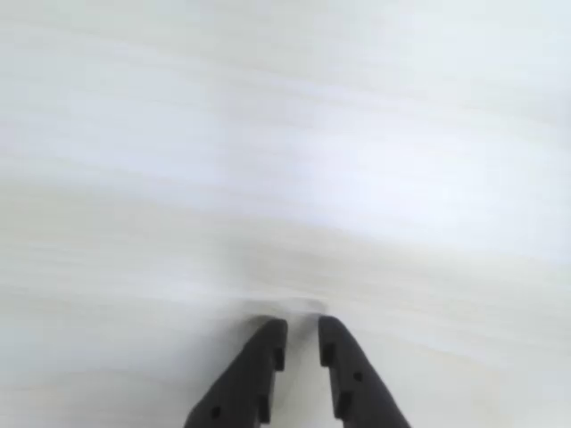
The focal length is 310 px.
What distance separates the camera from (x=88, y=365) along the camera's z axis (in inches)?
4.44

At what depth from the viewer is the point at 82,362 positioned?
0.113m

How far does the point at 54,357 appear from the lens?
0.369 ft
